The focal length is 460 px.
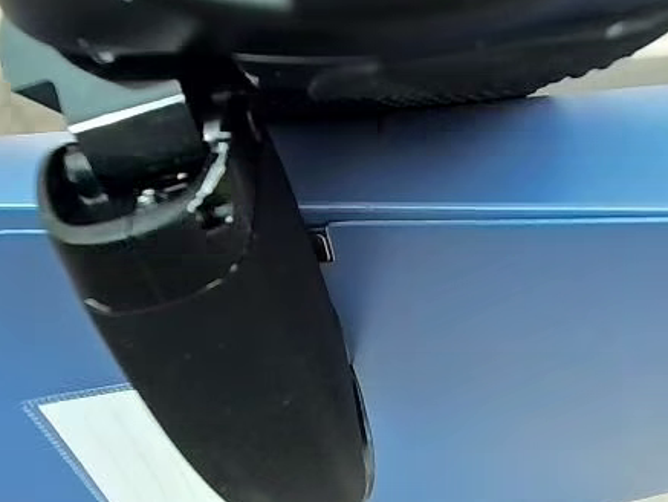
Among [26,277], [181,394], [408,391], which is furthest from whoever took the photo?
[408,391]

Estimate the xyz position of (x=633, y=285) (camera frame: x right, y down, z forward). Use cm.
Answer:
(6.1, 0.7, 9.6)

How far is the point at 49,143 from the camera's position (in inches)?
3.44

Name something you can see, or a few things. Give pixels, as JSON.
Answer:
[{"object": "white label", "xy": [132, 466]}]

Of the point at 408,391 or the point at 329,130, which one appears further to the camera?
the point at 408,391

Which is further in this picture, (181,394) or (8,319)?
(8,319)

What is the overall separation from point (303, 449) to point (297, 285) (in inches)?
1.21

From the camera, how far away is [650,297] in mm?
99

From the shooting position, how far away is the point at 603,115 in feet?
0.32

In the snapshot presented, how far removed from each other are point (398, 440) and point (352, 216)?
7.7cm

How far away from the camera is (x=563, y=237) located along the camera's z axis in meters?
0.09

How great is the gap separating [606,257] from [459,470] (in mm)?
88

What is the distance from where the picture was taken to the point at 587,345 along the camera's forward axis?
108 millimetres

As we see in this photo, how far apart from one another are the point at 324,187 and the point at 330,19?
38 mm

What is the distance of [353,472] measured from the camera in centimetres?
8.6

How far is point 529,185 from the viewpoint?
8.5cm

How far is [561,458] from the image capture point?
144mm

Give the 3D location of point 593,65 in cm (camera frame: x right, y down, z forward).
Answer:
(3.4, -2.4, 6.1)
